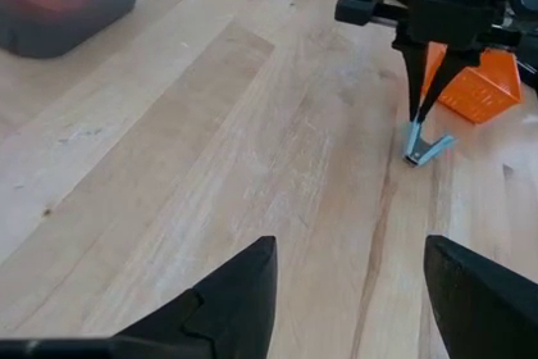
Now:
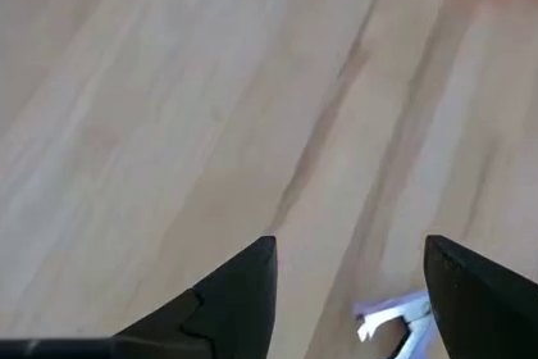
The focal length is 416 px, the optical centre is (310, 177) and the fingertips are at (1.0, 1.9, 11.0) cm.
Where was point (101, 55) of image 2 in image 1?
[215, 176]
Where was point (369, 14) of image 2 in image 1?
[390, 158]
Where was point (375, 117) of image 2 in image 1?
[412, 230]
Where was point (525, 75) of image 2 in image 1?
[498, 203]
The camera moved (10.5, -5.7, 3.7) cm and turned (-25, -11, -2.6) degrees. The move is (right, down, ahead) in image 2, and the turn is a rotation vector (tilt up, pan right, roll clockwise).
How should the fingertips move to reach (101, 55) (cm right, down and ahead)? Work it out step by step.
Same point in image 1: (215, 176)
Lens distortion: small
Without the rotation = (215, 176) rotated by (25, 11, 2.6) degrees = (297, -19)
Disparity in x = 297 − 101 = 196 px
Pixels from centre = 297 − 310 = -13 px
Depth = (focal length × move right − pixels from centre × move ahead) ÷ disparity = (416 × 10.5 − (-13) × 3.7) ÷ 196 = (4368 − (-48.1)) ÷ 196 = 4416.1 ÷ 196 = 22.5 cm
Right of the camera ≈ -11.4 cm
Down from the camera ≈ -6.7 cm
From the fingertips = (right, down, depth) − fingertips = (-11.4, -6.7, 22.5) − (1.0, 1.9, 11.0) = (-12.4, -8.6, 11.5) cm
Between the fingers? no
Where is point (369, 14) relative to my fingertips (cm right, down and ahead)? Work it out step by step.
Same point in image 1: (390, 158)
Lens distortion: small
Without the rotation = (390, 158) rotated by (25, 11, 2.6) degrees = (501, -42)
Disparity in x = 501 − 369 = 132 px
Pixels from centre = 501 − 310 = 191 px
Depth = (focal length × move right − pixels from centre × move ahead) ÷ disparity = (416 × 10.5 − 191 × 3.7) ÷ 132 = (4368 − 706.7) ÷ 132 = 3661.3 ÷ 132 = 27.7 cm
Right of the camera = (x − centre x) × depth ÷ focal length = (369 − 310) × 27.7 ÷ 416 = 3.9 cm
Down from the camera = (y − centre y) × depth ÷ focal length = (14 − 177) × 27.7 ÷ 416 = -10.9 cm
From the fingertips = (right, down, depth) − fingertips = (3.9, -10.9, 27.7) − (1.0, 1.9, 11.0) = (2.9, -12.8, 16.7) cm
Between the fingers? no
